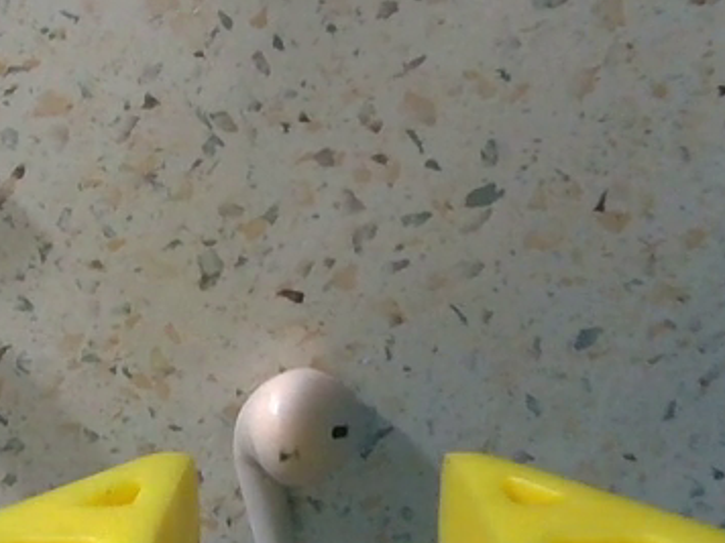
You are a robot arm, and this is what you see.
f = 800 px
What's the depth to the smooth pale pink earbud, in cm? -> 10.3
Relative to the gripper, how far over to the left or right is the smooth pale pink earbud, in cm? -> left 0.2
